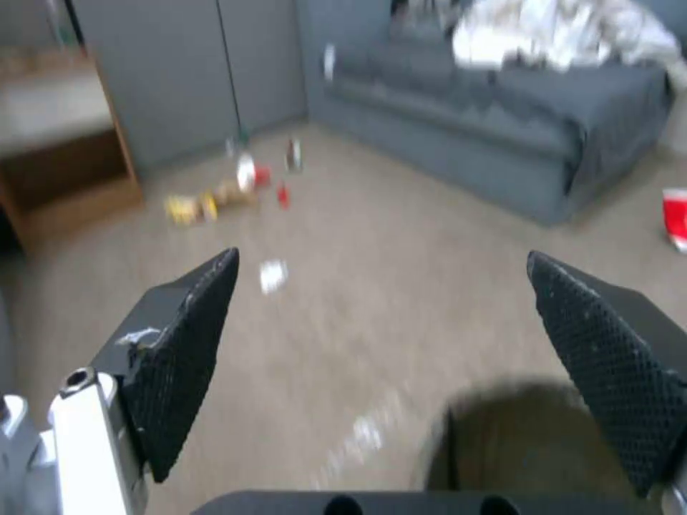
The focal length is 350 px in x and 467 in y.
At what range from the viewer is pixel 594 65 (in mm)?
1069

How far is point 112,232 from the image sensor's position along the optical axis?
1.258 m

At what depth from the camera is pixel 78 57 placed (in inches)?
43.71

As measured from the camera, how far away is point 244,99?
5.802 ft

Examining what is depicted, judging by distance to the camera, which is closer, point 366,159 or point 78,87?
point 78,87

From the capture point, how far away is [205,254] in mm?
1115

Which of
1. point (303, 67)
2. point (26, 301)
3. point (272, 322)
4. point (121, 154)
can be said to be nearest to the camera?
point (272, 322)

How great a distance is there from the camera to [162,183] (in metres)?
1.550

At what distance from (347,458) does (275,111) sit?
62.21 inches

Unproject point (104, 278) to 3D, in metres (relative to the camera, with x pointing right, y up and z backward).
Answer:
(-0.726, -0.037, -1.059)

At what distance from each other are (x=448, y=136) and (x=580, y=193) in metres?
0.418

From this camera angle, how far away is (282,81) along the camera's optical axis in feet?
6.034

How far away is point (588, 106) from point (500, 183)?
281 mm

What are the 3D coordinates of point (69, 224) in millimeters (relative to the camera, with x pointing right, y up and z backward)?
(-1016, 106, -1291)

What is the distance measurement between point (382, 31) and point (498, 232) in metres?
1.170

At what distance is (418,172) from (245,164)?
710 mm

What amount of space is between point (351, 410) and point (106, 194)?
1.211 m

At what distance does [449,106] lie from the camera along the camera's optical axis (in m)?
1.146

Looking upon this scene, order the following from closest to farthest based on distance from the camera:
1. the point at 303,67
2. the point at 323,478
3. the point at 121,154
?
1. the point at 323,478
2. the point at 121,154
3. the point at 303,67

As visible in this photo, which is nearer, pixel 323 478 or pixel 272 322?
pixel 323 478

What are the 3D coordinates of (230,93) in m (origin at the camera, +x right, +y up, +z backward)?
(-0.552, 0.624, -1.720)

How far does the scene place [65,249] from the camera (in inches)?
47.27
